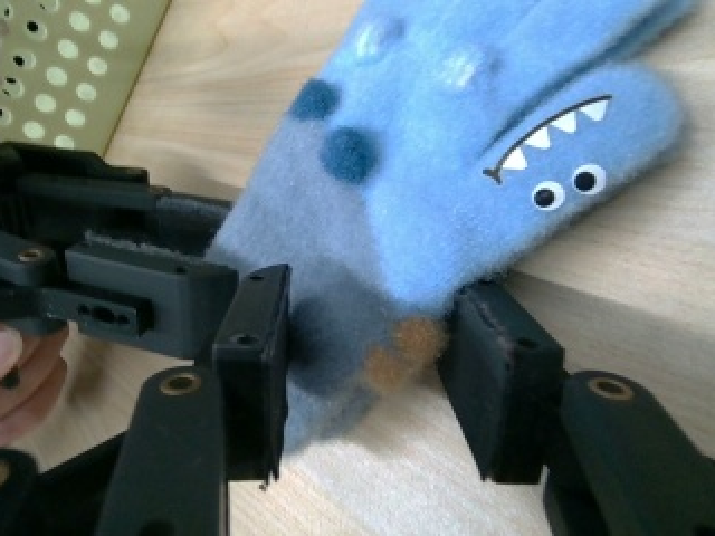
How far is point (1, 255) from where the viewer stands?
0.331 feet

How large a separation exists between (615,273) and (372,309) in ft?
0.16

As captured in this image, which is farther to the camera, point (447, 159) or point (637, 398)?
point (447, 159)

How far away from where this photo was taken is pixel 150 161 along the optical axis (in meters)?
0.23

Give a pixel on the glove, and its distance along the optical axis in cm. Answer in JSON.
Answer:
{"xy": [470, 146], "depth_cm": 10.9}

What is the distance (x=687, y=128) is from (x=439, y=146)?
0.152ft

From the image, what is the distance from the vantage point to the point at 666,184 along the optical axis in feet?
0.31

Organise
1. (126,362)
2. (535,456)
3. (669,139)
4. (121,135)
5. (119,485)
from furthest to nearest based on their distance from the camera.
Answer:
(121,135)
(126,362)
(669,139)
(535,456)
(119,485)

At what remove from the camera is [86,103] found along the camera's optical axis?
249 millimetres

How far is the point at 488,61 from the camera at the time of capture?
111 mm

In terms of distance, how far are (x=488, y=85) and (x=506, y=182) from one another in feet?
0.08

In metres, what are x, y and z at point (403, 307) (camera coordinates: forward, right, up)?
(0.106, 0.010, -0.008)

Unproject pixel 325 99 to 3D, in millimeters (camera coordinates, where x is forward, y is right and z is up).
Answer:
(123, -8, 43)

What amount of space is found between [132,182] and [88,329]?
6.7cm

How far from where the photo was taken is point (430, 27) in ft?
0.39

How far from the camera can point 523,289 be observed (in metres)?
0.11

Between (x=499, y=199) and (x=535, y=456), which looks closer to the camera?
(x=535, y=456)

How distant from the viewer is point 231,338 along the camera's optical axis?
0.224ft
